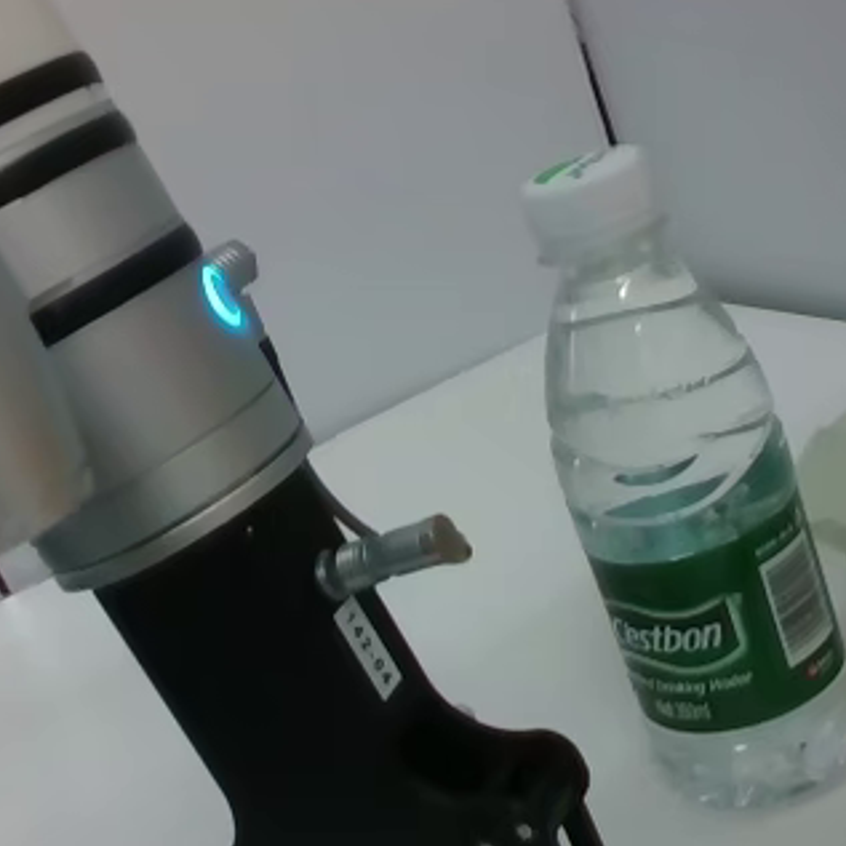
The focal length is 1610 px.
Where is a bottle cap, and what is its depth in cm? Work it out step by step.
Pixel: (585, 201)
Edges: (529, 224), (649, 180)
Apparent size = √((649 - 529)² + (224 - 180)²) = 128 px
Physical size ≈ 3.1 cm
Depth = focal length × physical size / apparent size = 1610 × 3.1 / 128 = 39.0 cm
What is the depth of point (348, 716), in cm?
30.4
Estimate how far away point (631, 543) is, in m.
0.411
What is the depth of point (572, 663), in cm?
55.6
